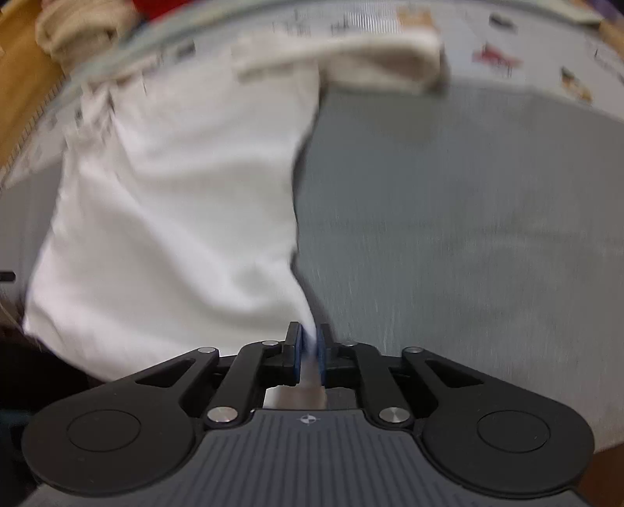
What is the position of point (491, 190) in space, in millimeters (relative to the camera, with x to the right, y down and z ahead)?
(158, -60, 208)

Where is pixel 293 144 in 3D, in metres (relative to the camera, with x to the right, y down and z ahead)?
(-0.014, -0.111, 0.264)

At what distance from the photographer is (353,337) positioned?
19.9cm

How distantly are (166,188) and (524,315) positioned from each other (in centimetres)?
35.4

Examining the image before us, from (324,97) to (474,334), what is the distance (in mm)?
276

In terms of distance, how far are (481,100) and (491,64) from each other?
9.8cm

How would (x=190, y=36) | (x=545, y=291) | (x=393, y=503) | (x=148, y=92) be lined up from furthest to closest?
(x=190, y=36)
(x=148, y=92)
(x=545, y=291)
(x=393, y=503)

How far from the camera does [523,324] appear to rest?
6.62 inches

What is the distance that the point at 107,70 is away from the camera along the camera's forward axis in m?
0.572

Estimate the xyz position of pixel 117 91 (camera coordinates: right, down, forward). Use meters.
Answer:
(-0.396, -0.352, 0.435)

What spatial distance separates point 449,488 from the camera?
0.034m

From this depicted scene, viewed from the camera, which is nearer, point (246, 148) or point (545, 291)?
point (545, 291)

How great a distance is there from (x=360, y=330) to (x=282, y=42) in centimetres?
41.2

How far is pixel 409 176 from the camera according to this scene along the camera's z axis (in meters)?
0.230

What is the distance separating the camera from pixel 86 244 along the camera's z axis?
0.294 m

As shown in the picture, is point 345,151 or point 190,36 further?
point 190,36

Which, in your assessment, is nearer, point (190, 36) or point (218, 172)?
point (218, 172)

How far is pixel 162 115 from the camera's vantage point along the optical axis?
35.8cm

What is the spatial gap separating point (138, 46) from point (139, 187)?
671 millimetres

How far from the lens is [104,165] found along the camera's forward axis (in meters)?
0.355

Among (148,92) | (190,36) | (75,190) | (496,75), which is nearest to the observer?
(496,75)

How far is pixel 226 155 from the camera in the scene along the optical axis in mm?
277

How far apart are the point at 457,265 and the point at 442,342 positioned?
58mm
